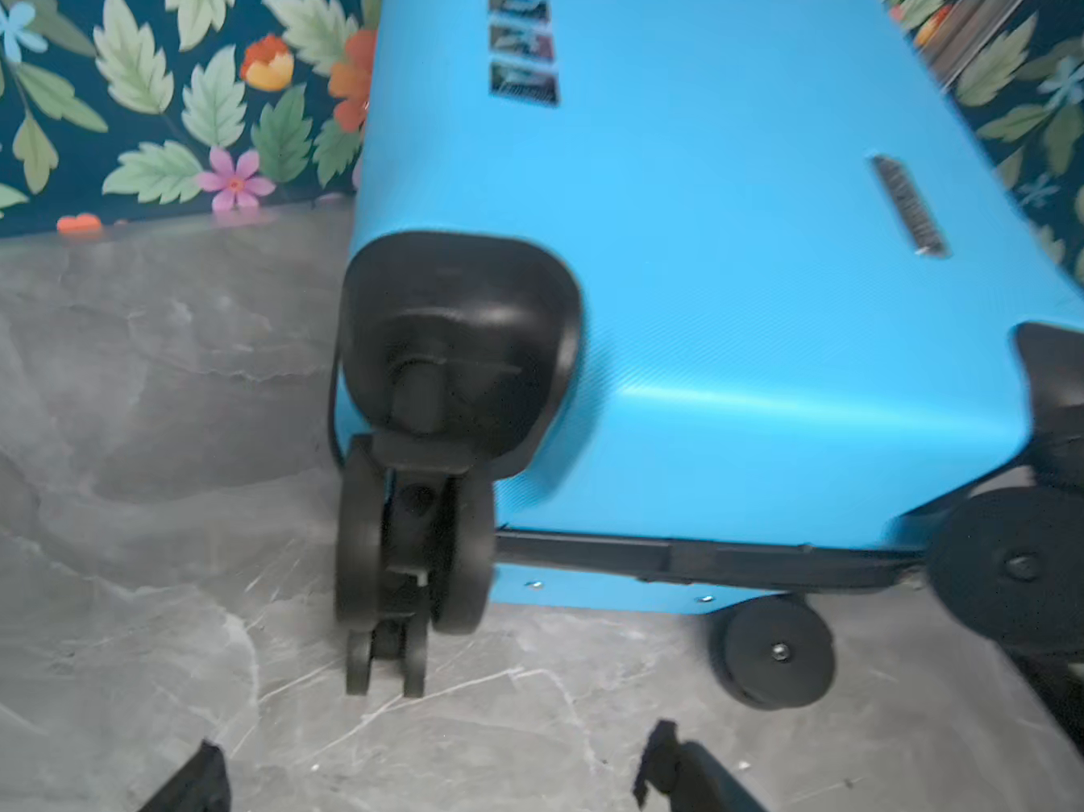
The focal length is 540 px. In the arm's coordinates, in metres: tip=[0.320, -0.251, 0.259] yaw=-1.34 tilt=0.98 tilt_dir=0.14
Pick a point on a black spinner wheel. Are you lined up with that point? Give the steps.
Black spinner wheel: at (1044, 573)
Where the gripper would land if lowered straight down: (402, 786)
Offset right in the image ~ 0.208 m
Offset up in the image ~ 0.056 m
Image right, in the arm's axes = (cos(yaw), sin(yaw)) = (cos(-1.34), sin(-1.34)) = (0.229, -0.973)
Image up, in the arm's axes = (-sin(yaw), cos(yaw)) = (0.973, 0.229)
Move = offset right * image right + offset up * image up = 0.208 * (0.229, -0.973) + 0.056 * (0.973, 0.229) = (0.102, -0.190) m
New position = tip + move = (0.320, -0.251) + (0.102, -0.190) = (0.422, -0.441) m
Distance to move = sqrt(0.102**2 + (-0.190)**2) = 0.216 m
Lined up (within 0.02 m)? 0.216 >= 0.02, so no
